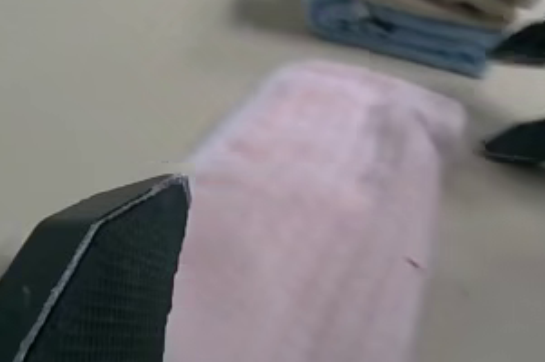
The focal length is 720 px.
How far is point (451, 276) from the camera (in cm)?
29.4
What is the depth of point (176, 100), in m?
0.365
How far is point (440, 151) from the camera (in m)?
0.393
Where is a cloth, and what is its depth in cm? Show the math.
Pixel: (346, 20)
Endpoints: (390, 55), (403, 11)
Size in the image = √((403 − 390)² + (55 − 11)²) = 46 px
True size ≈ 3.2 cm
Distance = focal length × true size / size in the image = 720 × 3.2 / 46 = 50.1 cm
